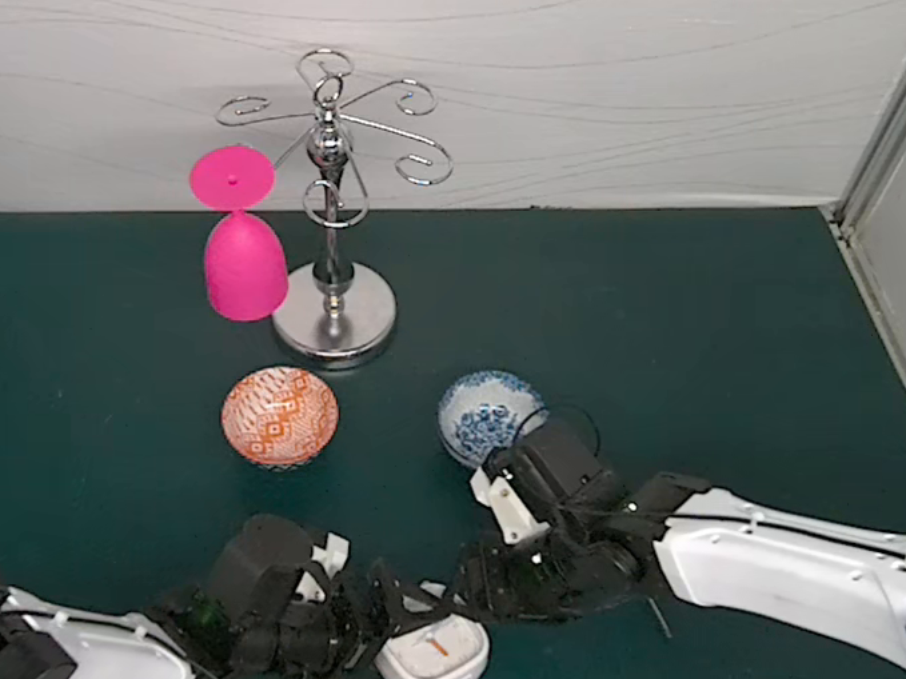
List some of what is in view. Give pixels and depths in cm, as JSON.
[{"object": "pink plastic goblet", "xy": [250, 270], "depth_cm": 92.5}, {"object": "chrome glass holder stand", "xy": [336, 312], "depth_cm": 111.4}, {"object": "orange patterned bowl", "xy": [283, 415], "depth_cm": 102.3}]
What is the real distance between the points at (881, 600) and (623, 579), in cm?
17.9
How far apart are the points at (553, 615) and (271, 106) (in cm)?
52.5
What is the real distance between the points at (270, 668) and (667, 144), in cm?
78.9
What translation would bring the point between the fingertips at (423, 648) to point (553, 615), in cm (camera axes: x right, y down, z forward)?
9.7, -5.3, -7.4
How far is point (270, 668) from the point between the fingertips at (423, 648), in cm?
15.2
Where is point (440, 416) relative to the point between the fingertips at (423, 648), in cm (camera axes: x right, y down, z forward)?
2.8, -18.3, 14.9
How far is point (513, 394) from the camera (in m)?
1.015
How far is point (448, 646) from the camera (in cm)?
84.9
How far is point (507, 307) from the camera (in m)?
1.136
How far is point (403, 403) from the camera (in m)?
0.991
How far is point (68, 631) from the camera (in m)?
0.535
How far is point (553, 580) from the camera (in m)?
0.755
